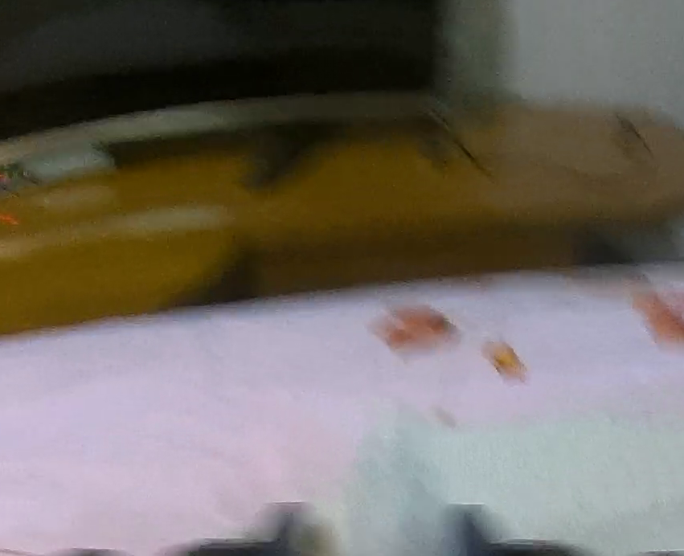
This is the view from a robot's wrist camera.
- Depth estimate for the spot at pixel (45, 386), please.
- 8.8 inches
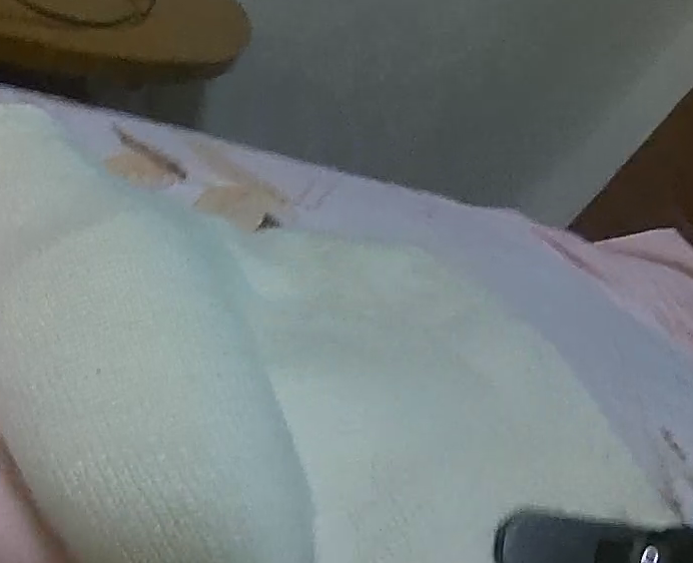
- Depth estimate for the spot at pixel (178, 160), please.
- 13.7 inches
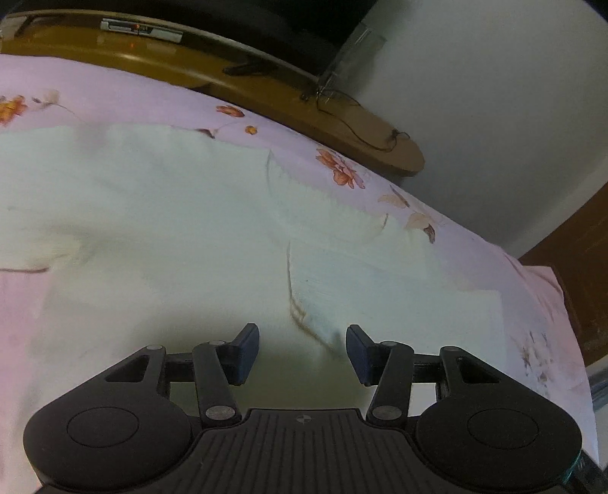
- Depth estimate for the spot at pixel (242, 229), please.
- 7.2 inches
